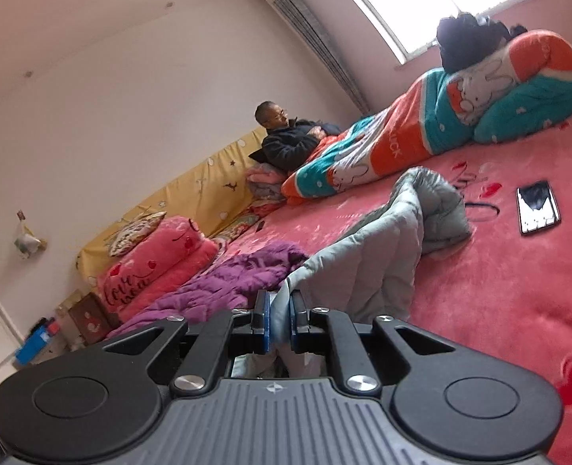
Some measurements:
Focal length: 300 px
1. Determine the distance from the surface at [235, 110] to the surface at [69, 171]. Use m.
1.31 m
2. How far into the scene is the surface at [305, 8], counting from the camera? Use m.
2.09 m
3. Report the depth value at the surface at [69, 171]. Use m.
1.60 m
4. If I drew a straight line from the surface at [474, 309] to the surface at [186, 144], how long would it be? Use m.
2.04 m
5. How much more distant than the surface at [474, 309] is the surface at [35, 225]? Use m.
1.21 m
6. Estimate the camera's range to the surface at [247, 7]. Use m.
2.22 m
